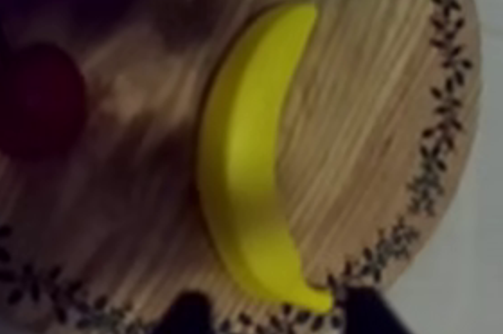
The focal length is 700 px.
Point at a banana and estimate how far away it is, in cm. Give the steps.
Location: (241, 115)
Edges: (253, 22), (267, 298)
Size in pixels = √((267 − 253)² + (298 − 22)²) = 276 px
Actual size ≈ 12.2 cm
Depth = focal length × actual size ÷ size in pixels = 700 × 12.2 ÷ 276 = 30.9 cm
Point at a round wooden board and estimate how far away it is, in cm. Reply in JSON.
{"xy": [74, 243], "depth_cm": 29.0}
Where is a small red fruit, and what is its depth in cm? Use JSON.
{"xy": [31, 90], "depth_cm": 24.1}
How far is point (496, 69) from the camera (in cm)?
38.8
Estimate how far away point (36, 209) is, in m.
0.281
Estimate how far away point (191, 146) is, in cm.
31.4
